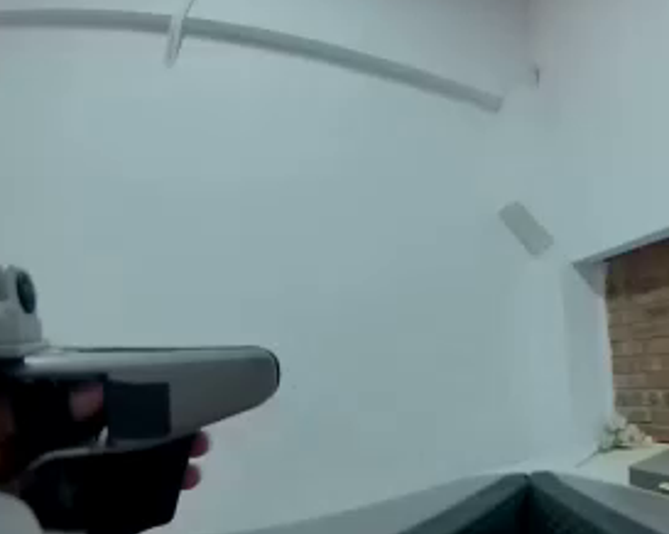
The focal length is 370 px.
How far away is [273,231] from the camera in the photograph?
3.932ft

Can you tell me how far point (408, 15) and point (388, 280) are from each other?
1.110 m

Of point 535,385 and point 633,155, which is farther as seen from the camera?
point 535,385

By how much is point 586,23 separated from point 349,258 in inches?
51.51

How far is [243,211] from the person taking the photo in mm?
1205

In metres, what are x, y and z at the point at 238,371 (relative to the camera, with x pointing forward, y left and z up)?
(0.190, 0.048, -0.048)

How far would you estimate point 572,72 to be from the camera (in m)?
1.173

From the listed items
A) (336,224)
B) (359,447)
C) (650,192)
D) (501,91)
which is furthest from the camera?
(501,91)

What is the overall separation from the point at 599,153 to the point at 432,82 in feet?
2.348

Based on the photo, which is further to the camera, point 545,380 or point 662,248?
point 545,380

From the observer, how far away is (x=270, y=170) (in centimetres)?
124.8

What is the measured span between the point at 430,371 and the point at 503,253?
0.514 meters

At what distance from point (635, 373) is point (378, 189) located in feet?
3.560

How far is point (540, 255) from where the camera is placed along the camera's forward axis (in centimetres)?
122.6

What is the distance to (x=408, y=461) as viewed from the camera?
3.453ft

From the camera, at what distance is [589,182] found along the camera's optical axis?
1.035m

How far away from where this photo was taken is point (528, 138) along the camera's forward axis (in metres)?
1.309

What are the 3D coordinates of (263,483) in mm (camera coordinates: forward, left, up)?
(1017, 237, -580)

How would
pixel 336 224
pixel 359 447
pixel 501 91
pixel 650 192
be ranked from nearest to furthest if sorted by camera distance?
pixel 650 192 → pixel 359 447 → pixel 336 224 → pixel 501 91

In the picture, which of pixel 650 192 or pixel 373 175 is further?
pixel 373 175

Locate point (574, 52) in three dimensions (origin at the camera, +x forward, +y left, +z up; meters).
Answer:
(1.167, -0.861, 0.914)

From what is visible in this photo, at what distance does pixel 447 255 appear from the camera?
123.3 cm

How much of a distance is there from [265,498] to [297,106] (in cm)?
120.4
